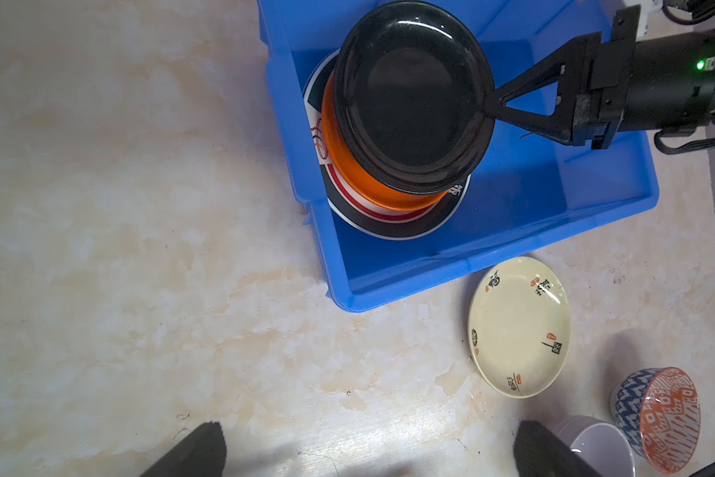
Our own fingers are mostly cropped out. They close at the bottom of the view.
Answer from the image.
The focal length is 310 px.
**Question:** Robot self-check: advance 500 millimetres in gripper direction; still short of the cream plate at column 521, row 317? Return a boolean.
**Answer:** False

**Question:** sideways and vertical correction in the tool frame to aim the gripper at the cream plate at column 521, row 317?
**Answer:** Right 194 millimetres / down 134 millimetres

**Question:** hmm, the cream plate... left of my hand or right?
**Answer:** right

